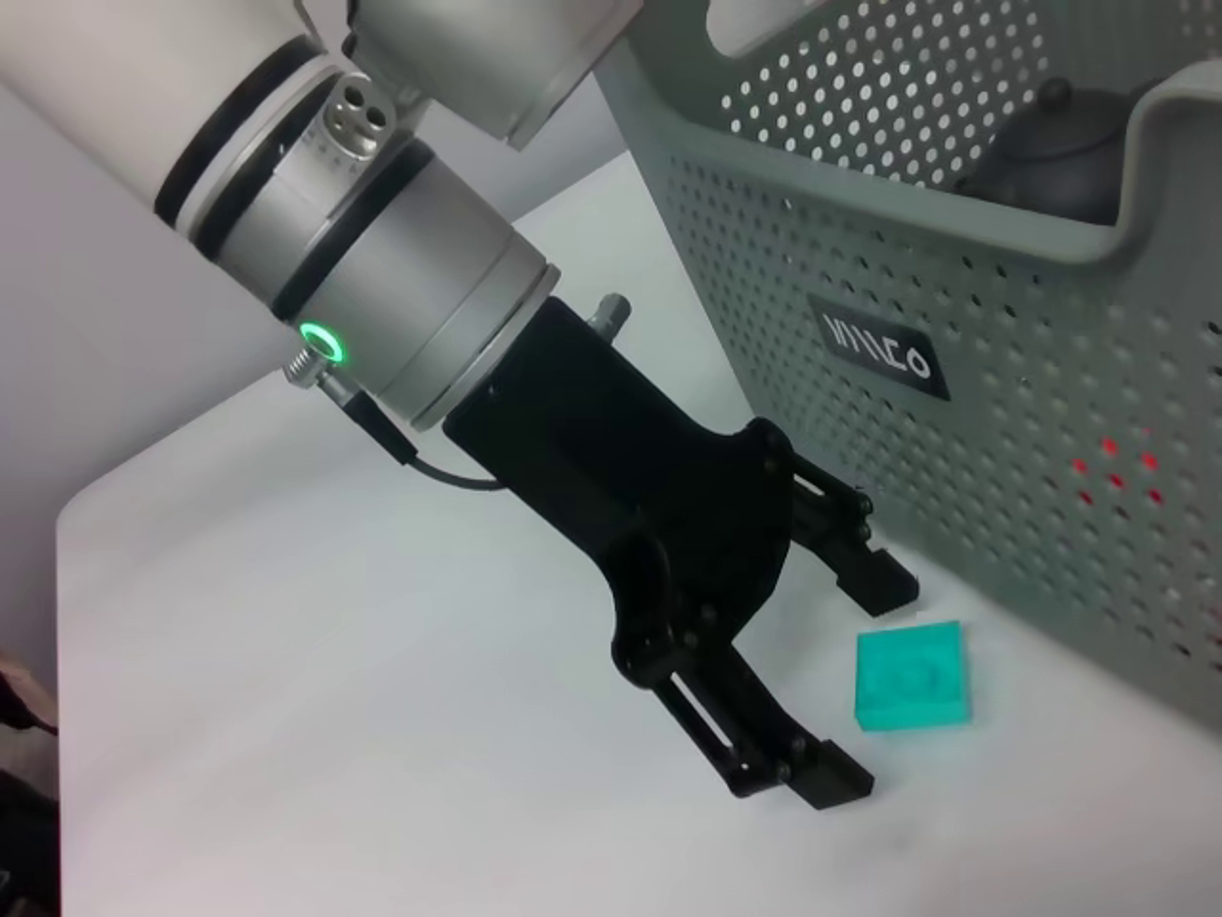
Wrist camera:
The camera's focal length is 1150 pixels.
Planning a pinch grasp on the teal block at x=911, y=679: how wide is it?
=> approximately 3.2 centimeters
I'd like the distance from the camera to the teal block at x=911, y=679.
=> approximately 34.0 centimeters
